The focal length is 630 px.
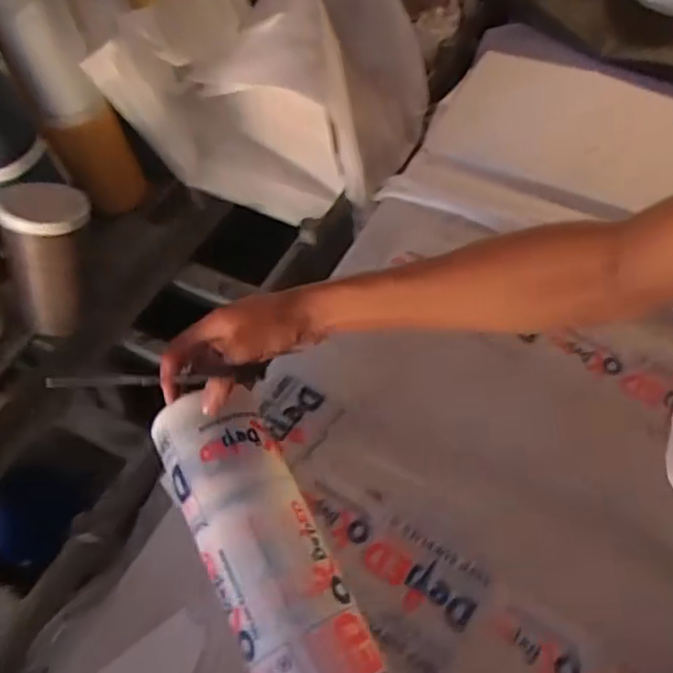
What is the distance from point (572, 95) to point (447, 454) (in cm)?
66.5

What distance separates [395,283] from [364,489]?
26.8 cm

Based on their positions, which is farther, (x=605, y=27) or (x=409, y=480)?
(x=605, y=27)

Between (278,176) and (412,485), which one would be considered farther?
(278,176)

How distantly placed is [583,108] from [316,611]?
2.924 ft

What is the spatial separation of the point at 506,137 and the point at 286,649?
83.9cm

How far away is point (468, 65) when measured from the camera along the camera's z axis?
1.119m

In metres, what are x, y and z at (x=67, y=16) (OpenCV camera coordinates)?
(-0.304, -0.367, 0.772)

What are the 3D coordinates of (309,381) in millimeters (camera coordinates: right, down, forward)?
(-30, 56, 771)

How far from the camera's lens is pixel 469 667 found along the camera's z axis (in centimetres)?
57.9

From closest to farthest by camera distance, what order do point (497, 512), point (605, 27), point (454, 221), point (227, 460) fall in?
point (227, 460), point (497, 512), point (454, 221), point (605, 27)

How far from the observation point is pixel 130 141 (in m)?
0.876

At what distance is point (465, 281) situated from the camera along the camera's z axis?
0.508 m

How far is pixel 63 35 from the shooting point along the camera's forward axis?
30.12 inches

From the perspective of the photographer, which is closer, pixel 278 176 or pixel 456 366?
pixel 456 366

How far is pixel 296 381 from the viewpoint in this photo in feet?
2.570

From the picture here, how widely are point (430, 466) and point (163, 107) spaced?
59.2cm

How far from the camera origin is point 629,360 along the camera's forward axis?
738 mm

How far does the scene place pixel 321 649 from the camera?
470 millimetres

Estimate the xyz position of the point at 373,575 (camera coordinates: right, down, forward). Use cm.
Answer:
(4.0, 24.7, 64.0)

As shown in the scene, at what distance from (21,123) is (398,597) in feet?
2.244

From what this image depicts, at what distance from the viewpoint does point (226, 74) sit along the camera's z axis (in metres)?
0.867

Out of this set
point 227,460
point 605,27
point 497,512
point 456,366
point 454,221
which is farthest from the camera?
point 605,27
